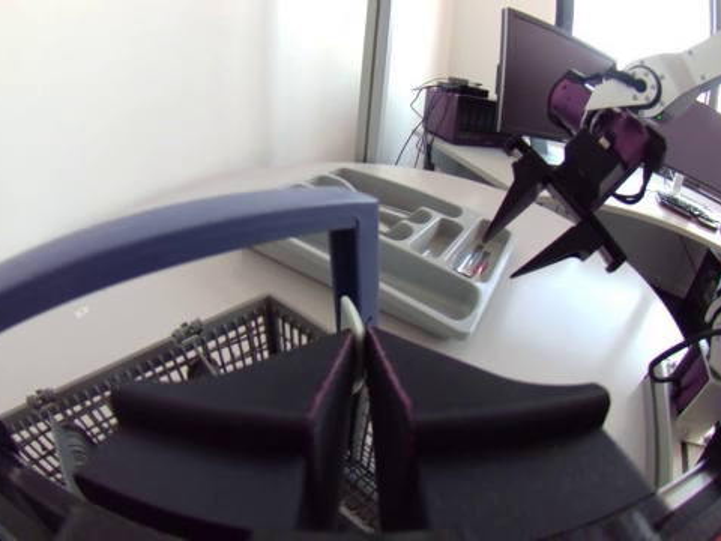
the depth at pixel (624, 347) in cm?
It's about 33.1 cm away.
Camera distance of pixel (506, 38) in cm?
Looks like 83.6 cm.
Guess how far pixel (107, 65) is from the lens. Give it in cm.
Around 41.1 cm.
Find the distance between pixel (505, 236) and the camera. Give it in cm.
I'd say 50.9 cm.
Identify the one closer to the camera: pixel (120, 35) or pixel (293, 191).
Pixel (293, 191) sits closer.
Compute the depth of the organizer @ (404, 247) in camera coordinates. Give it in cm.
41.2 cm.
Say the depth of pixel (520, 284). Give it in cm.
That's 44.3 cm.
